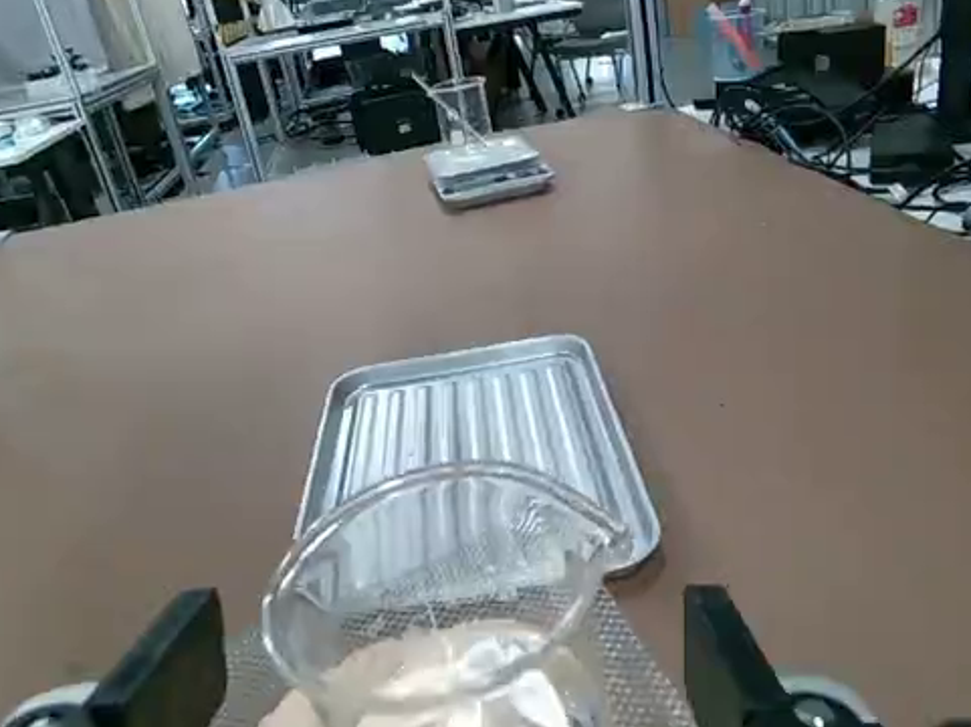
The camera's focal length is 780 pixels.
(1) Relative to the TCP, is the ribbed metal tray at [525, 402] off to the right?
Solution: Yes
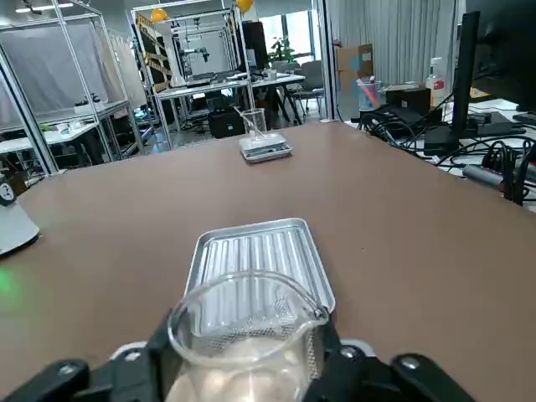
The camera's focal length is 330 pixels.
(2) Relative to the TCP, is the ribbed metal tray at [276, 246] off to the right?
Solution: Yes
